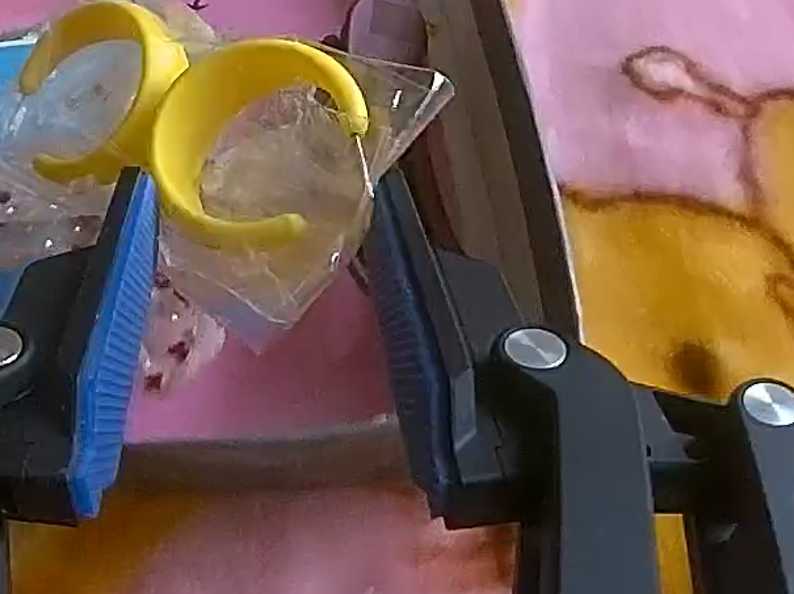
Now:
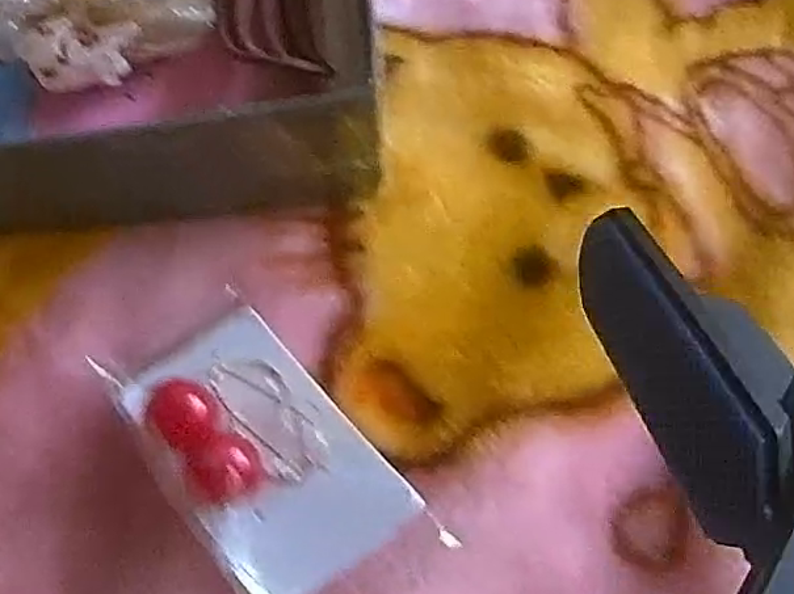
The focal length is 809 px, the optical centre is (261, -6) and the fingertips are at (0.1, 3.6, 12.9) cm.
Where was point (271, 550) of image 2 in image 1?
out of view
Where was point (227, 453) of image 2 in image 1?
out of view
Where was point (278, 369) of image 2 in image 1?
out of view
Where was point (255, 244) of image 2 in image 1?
[391, 530]
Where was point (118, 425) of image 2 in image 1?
out of view
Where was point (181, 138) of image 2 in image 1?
[310, 450]
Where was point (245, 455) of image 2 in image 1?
out of view
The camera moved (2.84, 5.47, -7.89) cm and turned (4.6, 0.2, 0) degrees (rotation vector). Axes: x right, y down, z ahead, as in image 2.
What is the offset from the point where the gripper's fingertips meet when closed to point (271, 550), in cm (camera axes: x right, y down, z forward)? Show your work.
Same point in image 1: out of view, so can't triangulate
Depth by eye ≈ 13.4 cm
Right of the camera ≈ 0.2 cm
Down from the camera ≈ 11.1 cm
From the fingertips = (right, down, depth) - fingertips = (0.2, 11.1, 13.4) - (0.1, 3.6, 12.9) = (0.1, 7.5, 0.5) cm
Is that point where the fingertips would close? no
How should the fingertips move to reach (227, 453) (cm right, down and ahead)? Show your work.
Same point in image 1: out of view, so can't triangulate
Depth by eye ≈ 14.8 cm
Right of the camera ≈ -0.7 cm
Down from the camera ≈ 9.5 cm
From the fingertips = (right, down, depth) - fingertips = (-0.7, 9.5, 14.8) - (0.1, 3.6, 12.9) = (-0.8, 5.9, 1.9) cm
Is that point where the fingertips would close? no
